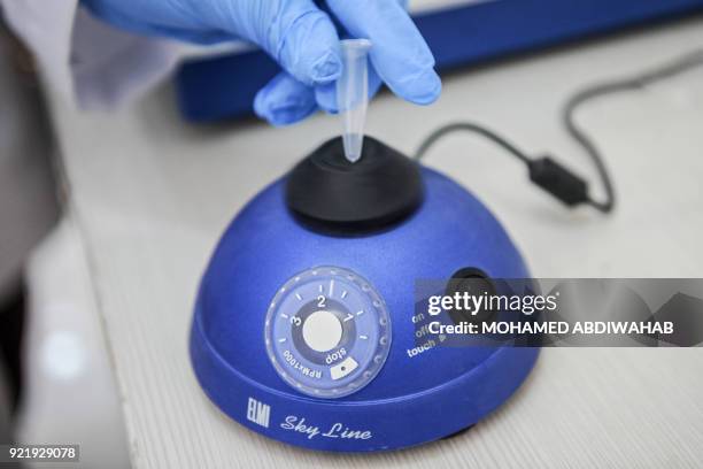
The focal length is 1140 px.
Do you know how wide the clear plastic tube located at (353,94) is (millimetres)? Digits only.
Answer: 10
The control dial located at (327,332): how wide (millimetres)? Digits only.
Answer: 39
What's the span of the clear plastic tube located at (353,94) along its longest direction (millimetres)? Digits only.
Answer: 39
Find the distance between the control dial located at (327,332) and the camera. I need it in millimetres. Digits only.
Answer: 344
